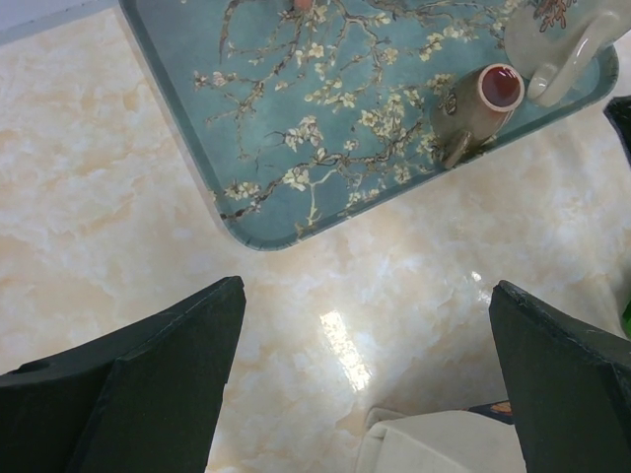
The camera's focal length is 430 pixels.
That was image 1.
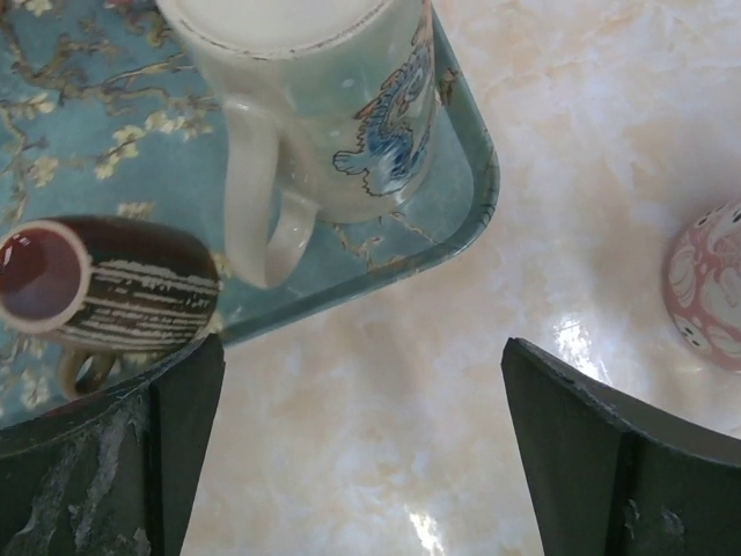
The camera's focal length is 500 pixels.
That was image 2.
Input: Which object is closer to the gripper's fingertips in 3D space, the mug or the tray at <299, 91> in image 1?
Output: mug
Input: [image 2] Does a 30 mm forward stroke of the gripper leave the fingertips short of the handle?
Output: yep
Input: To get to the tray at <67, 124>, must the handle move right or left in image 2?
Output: left
